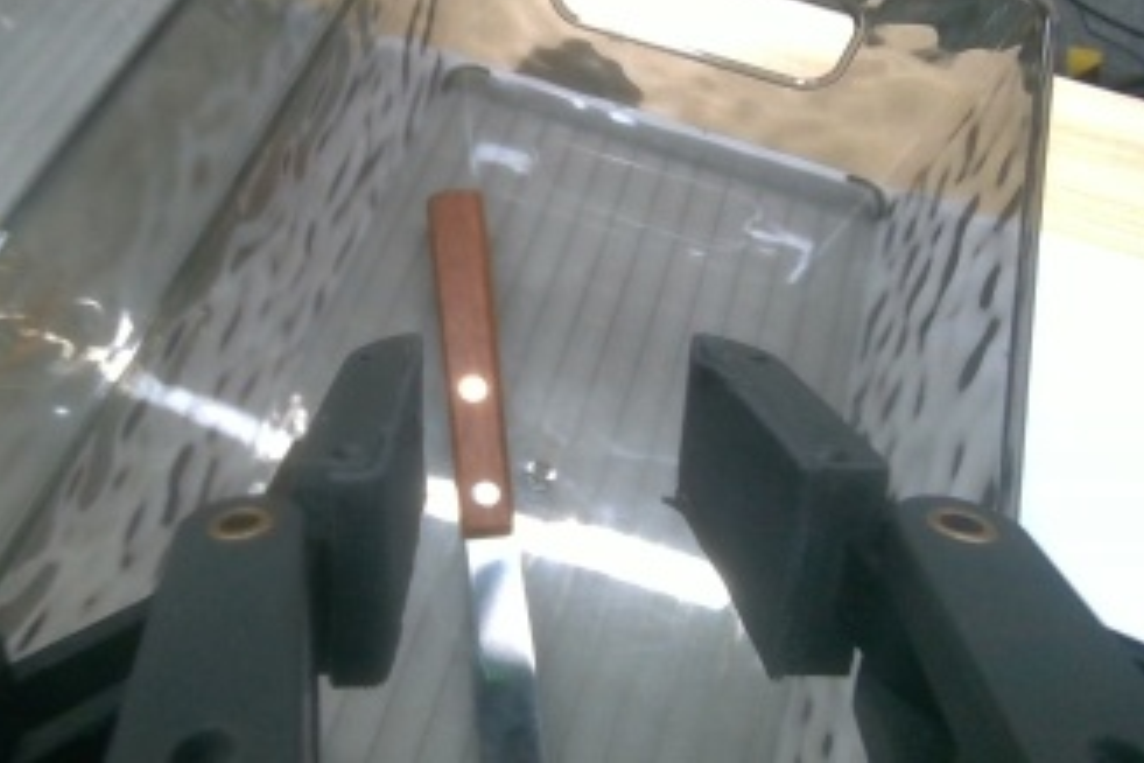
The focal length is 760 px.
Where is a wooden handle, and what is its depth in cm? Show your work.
Location: (456, 211)
Endpoints: (454, 190), (486, 532)
Size in pixels = √((486 - 454)² + (532 - 190)²) = 343 px
Real size ≈ 9.6 cm
Depth = focal length · real size / size in pixels = 760 · 9.6 / 343 = 21.3 cm
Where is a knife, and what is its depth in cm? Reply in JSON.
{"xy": [498, 666], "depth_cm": 18.0}
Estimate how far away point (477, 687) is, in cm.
17.9
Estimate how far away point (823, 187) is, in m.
0.242
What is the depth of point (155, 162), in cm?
17.9
